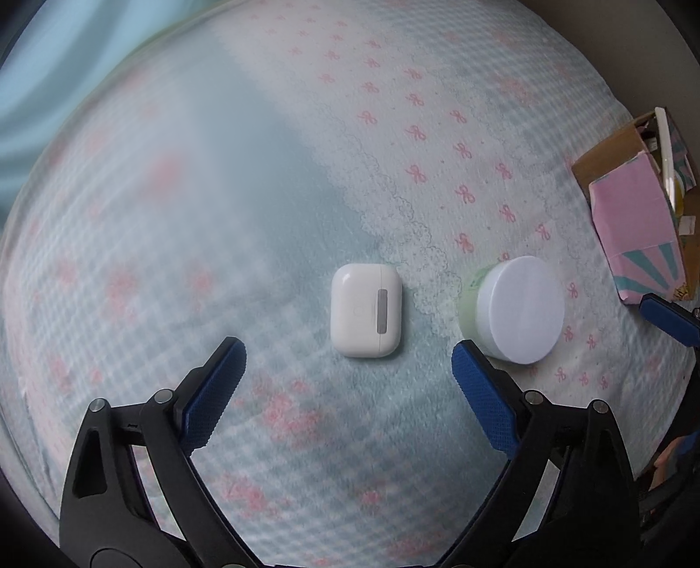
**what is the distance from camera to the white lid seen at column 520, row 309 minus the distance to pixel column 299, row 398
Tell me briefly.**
-1.0 inches, approximately.

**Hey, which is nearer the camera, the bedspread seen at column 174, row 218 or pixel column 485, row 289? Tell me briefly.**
Pixel column 485, row 289 is nearer the lens.

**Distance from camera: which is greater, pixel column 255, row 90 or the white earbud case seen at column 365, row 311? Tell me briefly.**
pixel column 255, row 90

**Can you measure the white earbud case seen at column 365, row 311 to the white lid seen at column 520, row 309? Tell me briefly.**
Around 3.8 inches, point to point.

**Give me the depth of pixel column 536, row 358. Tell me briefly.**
5.3 inches or so.

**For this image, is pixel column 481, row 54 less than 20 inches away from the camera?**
yes

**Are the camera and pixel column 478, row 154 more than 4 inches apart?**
yes

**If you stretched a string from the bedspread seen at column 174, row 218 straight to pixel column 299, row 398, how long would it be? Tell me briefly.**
I'd say 6.4 inches.

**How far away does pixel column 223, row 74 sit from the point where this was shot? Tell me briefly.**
The depth is 7.9 inches.

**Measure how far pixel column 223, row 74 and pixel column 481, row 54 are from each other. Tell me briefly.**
roughly 11.3 inches

